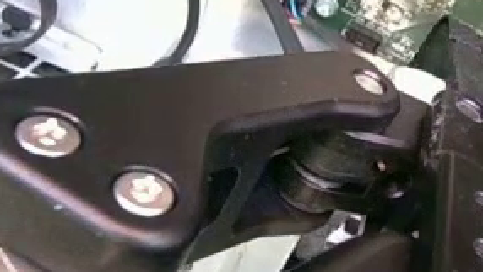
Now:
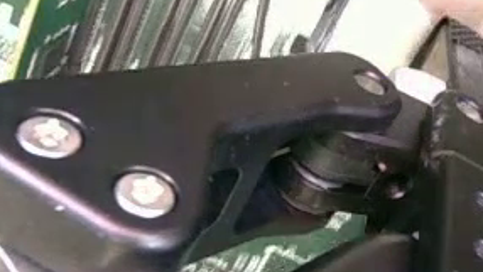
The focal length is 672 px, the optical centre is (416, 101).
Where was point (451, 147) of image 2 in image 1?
on the gripper
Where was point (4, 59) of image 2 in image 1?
out of view
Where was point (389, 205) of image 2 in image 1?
on the gripper
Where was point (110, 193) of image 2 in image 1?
on the gripper
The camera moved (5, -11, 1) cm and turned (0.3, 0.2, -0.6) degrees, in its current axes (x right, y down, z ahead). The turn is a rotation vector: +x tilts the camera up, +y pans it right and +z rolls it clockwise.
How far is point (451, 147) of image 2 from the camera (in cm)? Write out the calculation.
In image 1: it moves with the camera, so can't triangulate
Depth by eye ≈ 11.0 cm
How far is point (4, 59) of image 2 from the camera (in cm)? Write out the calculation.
In image 1: out of view, so can't triangulate
Depth by eye ≈ 17.5 cm
